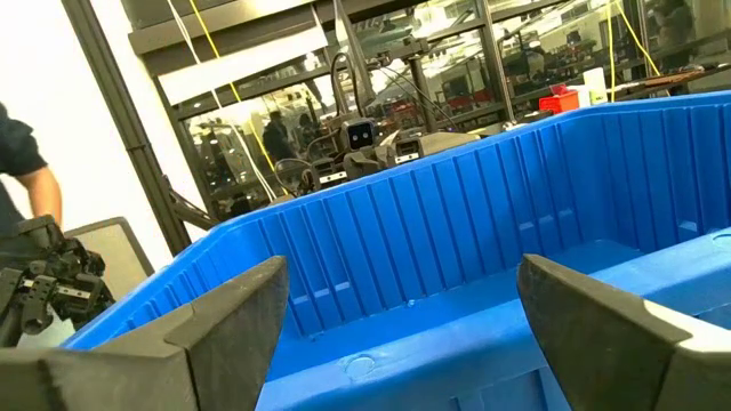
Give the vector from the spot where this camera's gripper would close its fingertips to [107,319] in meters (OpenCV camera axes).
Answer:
(-0.209, 0.067, 0.166)

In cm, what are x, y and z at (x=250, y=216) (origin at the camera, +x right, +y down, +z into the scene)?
(-16.7, 1.5, 50.9)

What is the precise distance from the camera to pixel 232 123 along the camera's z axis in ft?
11.245

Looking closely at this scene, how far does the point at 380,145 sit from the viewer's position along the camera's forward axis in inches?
24.19

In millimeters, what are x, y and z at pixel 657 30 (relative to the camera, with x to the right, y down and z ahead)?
(2398, -1475, 3074)

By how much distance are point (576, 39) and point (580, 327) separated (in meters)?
4.291

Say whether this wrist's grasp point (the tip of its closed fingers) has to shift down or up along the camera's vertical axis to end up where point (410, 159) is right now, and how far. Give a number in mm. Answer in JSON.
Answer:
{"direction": "up", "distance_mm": 99}

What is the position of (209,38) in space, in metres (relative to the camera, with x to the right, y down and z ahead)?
(-1.375, -1.421, 3.111)

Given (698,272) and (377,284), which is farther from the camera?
(377,284)

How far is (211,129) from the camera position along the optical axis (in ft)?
11.262

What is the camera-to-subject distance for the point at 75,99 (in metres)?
2.834

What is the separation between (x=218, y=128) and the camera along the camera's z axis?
3.438 metres

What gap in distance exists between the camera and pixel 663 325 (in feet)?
0.210

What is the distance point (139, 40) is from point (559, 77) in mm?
3783

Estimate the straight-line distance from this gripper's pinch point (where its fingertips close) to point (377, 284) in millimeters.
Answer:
422

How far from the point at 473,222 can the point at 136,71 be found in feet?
11.617

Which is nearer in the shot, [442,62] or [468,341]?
[468,341]

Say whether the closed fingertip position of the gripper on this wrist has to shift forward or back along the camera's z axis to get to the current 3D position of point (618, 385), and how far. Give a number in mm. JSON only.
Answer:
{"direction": "back", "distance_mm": 40}

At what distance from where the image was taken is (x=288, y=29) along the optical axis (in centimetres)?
326.0

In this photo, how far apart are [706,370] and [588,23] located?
439.4cm

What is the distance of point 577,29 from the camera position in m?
3.527

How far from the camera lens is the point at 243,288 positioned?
0.081 meters

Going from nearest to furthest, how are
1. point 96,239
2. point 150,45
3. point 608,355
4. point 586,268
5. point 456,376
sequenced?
1. point 608,355
2. point 456,376
3. point 586,268
4. point 96,239
5. point 150,45

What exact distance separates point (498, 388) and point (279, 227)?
1.283ft

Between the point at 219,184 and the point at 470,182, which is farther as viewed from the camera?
the point at 219,184

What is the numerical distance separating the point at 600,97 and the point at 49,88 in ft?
12.682

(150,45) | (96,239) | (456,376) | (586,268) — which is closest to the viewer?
(456,376)
